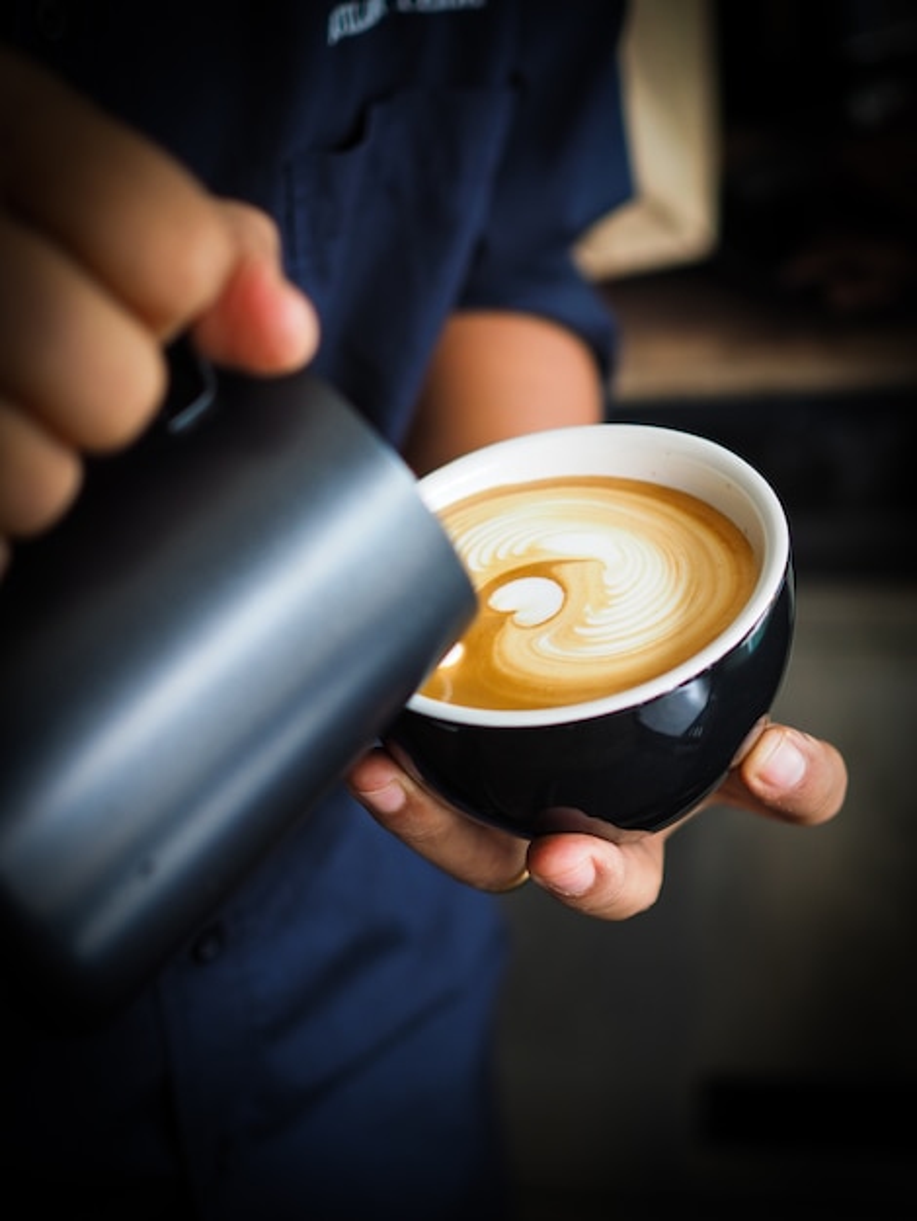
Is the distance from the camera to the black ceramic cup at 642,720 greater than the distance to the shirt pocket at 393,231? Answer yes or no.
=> no
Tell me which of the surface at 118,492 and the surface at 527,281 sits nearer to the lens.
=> the surface at 118,492
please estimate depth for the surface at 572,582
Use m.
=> 0.501 meters
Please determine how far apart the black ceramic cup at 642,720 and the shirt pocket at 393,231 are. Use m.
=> 0.265 meters
